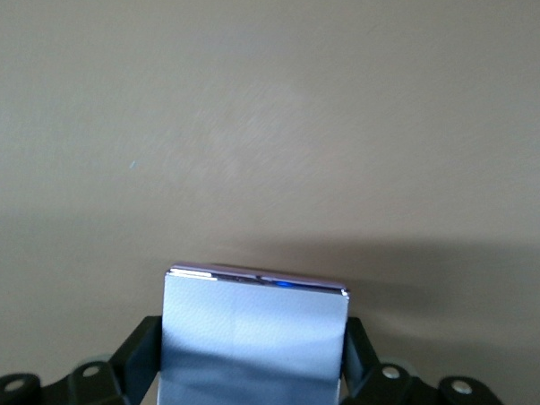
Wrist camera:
Q: Can you tell how much farther the camera is from the spot at (31, 215) than from the phone seen at (254, 338)?
A: The spot at (31, 215) sits 5.0 cm further back.
Q: Range to the spot at (174, 57)?
A: 17.4 cm from the camera.
Q: Camera distance of the spot at (310, 64)?
A: Approximately 16.4 cm.
Q: Give me the range from the camera to the spot at (99, 363).
A: The spot at (99, 363) sits about 11.6 cm away.
Q: If I'm looking through this camera, how far away is the spot at (356, 38)?
A: Roughly 16.1 cm from the viewpoint.
Q: what depth is the spot at (232, 194) at
A: It's 17.0 cm away.
Q: I want to know how far the phone seen at (254, 338) is from the spot at (31, 215).
A: I'd say 13.9 cm.
